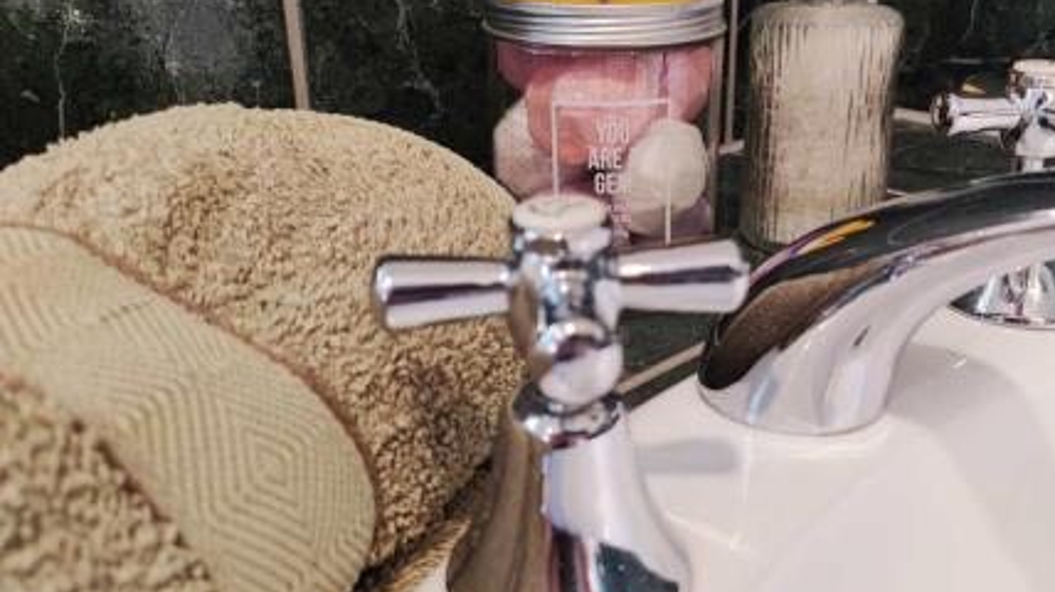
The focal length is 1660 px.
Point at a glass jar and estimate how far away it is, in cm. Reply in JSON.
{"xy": [612, 102], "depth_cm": 54.8}
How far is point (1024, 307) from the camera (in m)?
0.548
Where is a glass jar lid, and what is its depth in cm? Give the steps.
Location: (607, 18)
Endpoints: (484, 18), (720, 16)
Span in pixels = √((720 - 484)² + (18 - 16)²) = 236 px
Real span ≈ 7.7 cm
Depth = focal length × real span / span in pixels = 1660 × 7.7 / 236 = 54.2 cm
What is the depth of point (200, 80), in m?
0.529
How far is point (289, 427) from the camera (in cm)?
39.7
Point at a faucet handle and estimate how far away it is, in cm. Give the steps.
Location: (560, 289)
Endpoints: (373, 294), (748, 279)
Span in pixels = √((748 - 373)² + (294 - 279)²) = 375 px
Real span ≈ 8.6 cm
Depth = focal length × real span / span in pixels = 1660 × 8.6 / 375 = 38.1 cm
